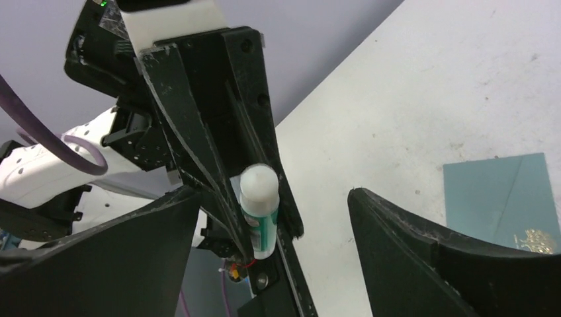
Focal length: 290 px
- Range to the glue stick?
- 5.1 in.
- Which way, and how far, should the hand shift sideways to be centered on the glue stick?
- 0.2 in to the left.
